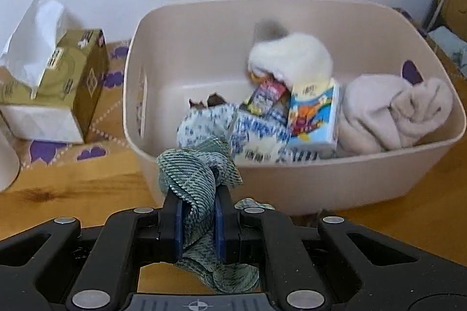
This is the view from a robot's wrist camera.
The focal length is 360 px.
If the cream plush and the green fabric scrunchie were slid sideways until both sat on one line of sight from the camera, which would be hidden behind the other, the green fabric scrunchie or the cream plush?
the cream plush

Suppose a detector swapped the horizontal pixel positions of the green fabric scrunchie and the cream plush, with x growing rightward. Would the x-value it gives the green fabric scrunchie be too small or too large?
too large

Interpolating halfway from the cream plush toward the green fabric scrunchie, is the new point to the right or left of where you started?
left

